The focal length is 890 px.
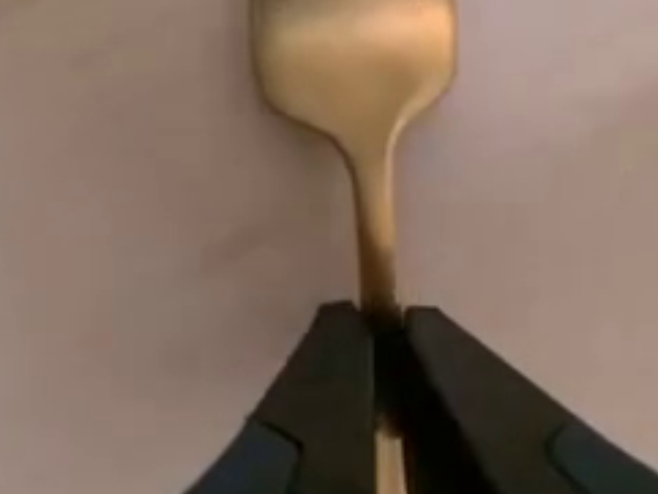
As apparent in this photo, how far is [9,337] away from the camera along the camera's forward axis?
10.6 centimetres

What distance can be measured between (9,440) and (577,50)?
0.294 feet

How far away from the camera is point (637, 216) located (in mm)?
128

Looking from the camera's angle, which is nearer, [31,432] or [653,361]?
[31,432]

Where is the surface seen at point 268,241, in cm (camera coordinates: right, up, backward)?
(-0.8, 0.1, -11.3)

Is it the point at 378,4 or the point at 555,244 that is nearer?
the point at 378,4

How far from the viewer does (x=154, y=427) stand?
114mm

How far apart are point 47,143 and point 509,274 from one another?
0.210 feet

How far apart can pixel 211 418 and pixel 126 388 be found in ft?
0.039

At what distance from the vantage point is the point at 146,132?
0.346 ft

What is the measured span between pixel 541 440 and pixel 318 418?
18 mm

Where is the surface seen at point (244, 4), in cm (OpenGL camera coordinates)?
(-1.0, 2.9, -10.5)

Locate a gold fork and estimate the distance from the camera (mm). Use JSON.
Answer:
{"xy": [353, 23], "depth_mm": 101}

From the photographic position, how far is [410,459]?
8.6 centimetres

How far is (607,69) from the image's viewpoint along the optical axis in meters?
0.122

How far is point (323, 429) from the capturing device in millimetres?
73

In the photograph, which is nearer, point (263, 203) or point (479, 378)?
point (479, 378)

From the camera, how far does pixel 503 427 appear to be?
0.074 meters
